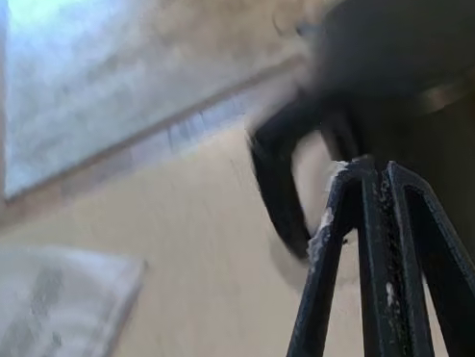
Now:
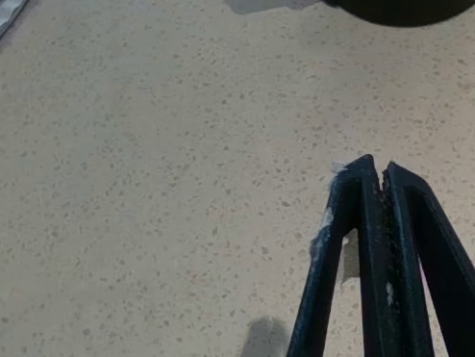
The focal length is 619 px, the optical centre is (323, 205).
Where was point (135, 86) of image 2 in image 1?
out of view
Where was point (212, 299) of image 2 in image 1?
out of view
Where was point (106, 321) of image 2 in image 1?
out of view
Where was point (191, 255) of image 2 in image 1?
out of view
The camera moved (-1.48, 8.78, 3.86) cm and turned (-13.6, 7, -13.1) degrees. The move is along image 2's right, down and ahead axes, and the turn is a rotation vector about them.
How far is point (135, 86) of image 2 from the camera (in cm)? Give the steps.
In image 1: out of view, so can't triangulate
Estimated depth ~ 43.8 cm
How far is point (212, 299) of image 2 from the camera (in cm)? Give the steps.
In image 1: out of view, so can't triangulate
Estimated depth ~ 36.9 cm
